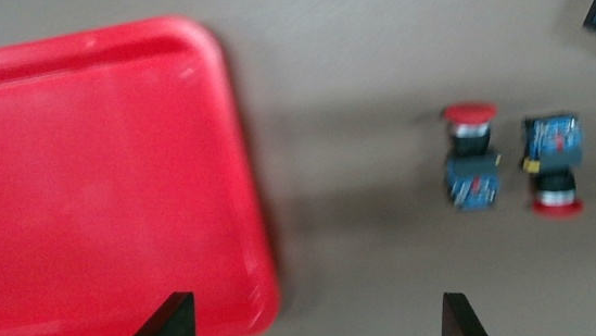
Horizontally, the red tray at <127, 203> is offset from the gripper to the left.
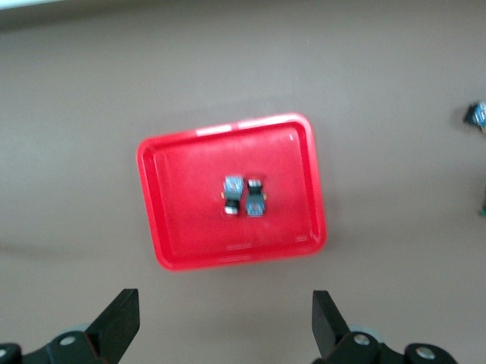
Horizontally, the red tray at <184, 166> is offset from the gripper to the left.
